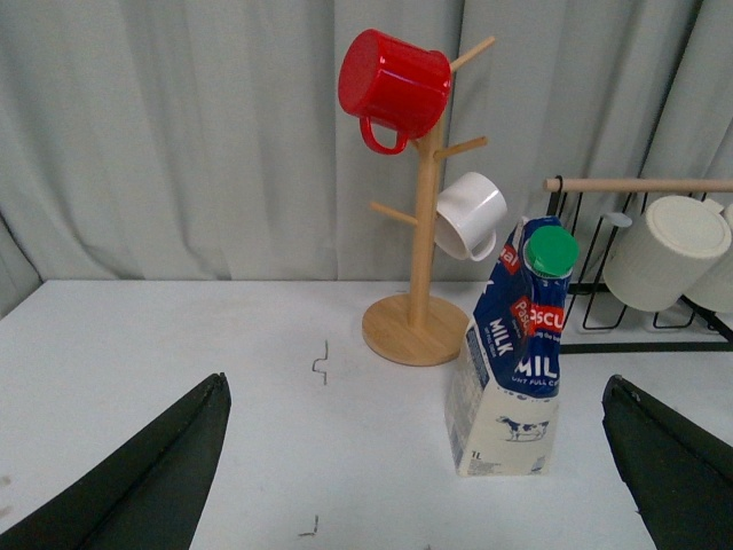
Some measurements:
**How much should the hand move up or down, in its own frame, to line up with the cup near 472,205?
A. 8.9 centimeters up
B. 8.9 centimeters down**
B. 8.9 centimeters down

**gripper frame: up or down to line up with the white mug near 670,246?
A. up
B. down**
B. down

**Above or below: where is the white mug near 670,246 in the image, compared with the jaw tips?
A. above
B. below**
A. above

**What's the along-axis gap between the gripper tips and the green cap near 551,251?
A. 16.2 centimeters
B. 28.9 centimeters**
A. 16.2 centimeters

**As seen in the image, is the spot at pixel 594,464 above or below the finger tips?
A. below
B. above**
A. below

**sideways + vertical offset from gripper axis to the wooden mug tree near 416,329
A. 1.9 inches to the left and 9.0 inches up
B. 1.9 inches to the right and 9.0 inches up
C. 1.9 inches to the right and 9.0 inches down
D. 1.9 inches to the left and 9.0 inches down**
C. 1.9 inches to the right and 9.0 inches down

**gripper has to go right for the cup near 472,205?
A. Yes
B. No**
A. Yes

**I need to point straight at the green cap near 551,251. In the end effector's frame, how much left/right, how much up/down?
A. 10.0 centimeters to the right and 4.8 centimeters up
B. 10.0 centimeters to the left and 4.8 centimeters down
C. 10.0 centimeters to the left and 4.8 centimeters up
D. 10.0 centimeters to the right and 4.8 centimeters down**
D. 10.0 centimeters to the right and 4.8 centimeters down

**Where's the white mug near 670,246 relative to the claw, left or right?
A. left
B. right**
B. right

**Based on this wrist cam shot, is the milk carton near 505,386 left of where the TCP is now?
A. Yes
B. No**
B. No

